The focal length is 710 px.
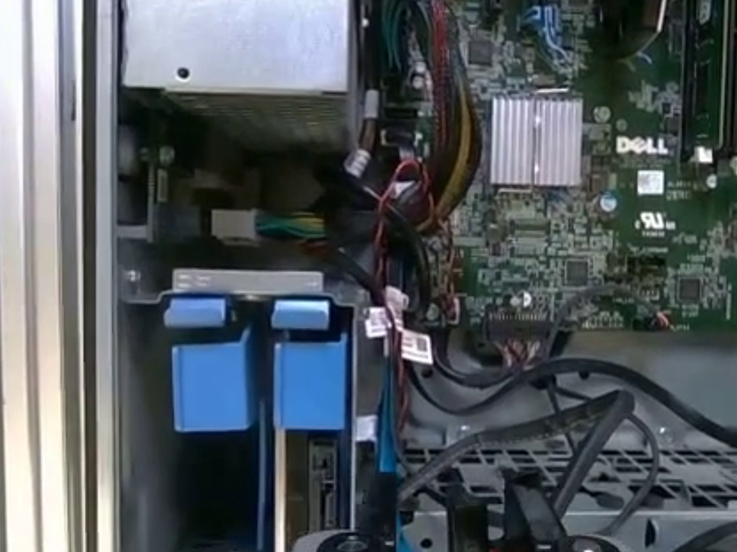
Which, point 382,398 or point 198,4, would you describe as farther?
point 382,398

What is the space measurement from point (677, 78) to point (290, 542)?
0.919ft

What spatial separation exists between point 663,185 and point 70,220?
29.8 cm

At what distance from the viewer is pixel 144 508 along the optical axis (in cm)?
23.9

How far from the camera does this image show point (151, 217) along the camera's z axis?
219 mm

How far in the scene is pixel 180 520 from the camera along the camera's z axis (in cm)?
27.8

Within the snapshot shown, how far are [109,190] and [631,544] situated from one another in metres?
0.23

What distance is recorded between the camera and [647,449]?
353 mm

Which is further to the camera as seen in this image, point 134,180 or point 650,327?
point 650,327

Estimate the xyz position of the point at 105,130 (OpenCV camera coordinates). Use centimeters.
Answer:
(-7.1, -3.9, 19.2)

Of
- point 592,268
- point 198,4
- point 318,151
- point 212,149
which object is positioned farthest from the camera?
point 592,268

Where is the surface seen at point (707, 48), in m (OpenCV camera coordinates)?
(0.158, -0.106, 0.321)

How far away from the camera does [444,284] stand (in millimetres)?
343

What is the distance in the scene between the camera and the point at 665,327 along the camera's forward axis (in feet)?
1.10

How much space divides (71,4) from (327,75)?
0.739ft

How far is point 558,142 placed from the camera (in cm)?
33.5

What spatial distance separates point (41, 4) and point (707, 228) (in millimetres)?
351

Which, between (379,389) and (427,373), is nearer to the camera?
(379,389)

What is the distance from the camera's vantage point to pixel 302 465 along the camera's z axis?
216 millimetres

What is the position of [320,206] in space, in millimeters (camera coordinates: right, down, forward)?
(-23, -33, 337)

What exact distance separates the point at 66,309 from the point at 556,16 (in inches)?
11.14

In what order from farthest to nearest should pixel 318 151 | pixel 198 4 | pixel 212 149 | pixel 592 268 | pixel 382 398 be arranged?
pixel 592 268 > pixel 318 151 > pixel 382 398 > pixel 212 149 > pixel 198 4

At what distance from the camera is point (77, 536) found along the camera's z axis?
1.196 feet
